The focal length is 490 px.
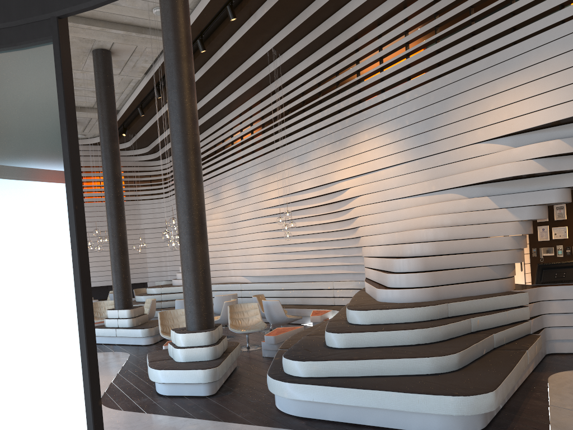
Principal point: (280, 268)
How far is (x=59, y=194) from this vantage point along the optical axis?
1673 mm

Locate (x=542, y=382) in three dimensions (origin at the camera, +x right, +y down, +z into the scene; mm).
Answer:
(2868, 1246, 5407)

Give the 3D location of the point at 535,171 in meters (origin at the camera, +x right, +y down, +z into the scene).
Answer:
(3.07, -1.17, 5.93)

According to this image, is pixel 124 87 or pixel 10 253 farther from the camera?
pixel 124 87

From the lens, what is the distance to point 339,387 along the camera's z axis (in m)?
4.50

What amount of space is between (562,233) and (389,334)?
5232 millimetres

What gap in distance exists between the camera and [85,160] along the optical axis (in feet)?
57.7

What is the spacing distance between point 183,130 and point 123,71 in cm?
617

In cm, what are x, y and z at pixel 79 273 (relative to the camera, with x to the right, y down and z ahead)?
(-67, 2, 163)

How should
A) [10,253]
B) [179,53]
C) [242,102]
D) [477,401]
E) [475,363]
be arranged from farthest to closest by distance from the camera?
[242,102], [179,53], [475,363], [477,401], [10,253]

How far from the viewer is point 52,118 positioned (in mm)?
1664

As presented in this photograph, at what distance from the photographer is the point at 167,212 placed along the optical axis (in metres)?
18.0

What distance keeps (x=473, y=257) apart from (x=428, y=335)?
5.27 feet

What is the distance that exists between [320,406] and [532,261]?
20.6 ft

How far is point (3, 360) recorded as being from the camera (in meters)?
1.74

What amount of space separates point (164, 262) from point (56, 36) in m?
17.0

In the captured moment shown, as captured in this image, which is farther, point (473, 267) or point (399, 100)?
point (399, 100)

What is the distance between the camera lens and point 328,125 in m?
9.42

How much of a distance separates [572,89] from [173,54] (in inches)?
184

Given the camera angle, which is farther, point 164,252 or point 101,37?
point 164,252

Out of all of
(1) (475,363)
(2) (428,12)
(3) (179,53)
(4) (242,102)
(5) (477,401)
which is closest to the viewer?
(5) (477,401)

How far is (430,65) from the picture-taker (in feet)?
23.4

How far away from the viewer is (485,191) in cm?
658
